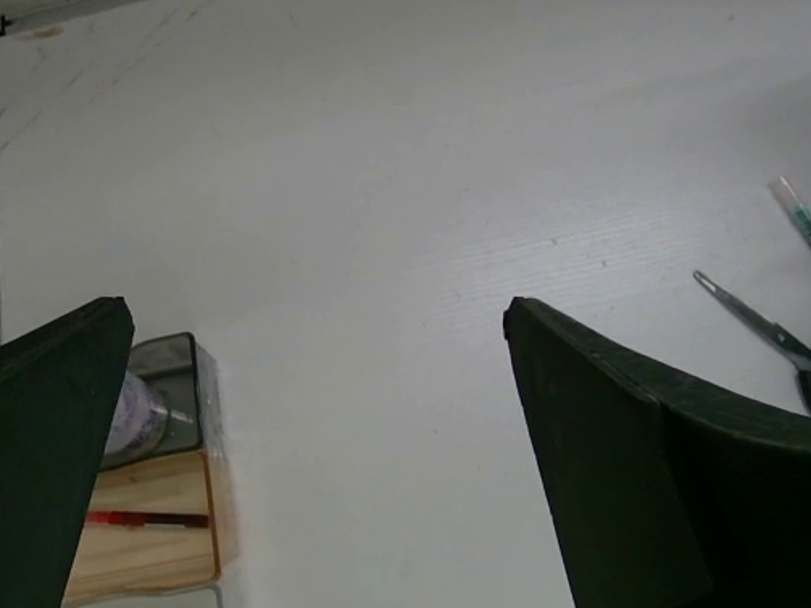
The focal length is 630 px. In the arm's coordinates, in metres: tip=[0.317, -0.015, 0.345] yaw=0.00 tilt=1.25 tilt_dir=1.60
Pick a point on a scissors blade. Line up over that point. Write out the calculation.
Scissors blade: at (768, 329)
Where the gripper would land: (377, 425)
Gap right in the picture ~ 0.289 m
Gap up in the picture ~ 0.063 m
Picture right, in the arm's axes = (cos(yaw), sin(yaw)) = (cos(0.00), sin(0.00)) = (1.000, 0.000)
Picture up, in the arm's axes = (-sin(yaw), cos(yaw)) = (0.000, 1.000)
Move = gap right * picture right + gap up * picture up = 0.289 * (1.000, 0.000) + 0.063 * (0.000, 1.000) = (0.289, 0.063) m
New position = tip + move = (0.317, -0.015) + (0.289, 0.063) = (0.606, 0.048) m
Length of the move = sqrt(0.289**2 + 0.063**2) = 0.296 m
Lined up before the move (within 0.02 m)? 0.296 >= 0.02, so no
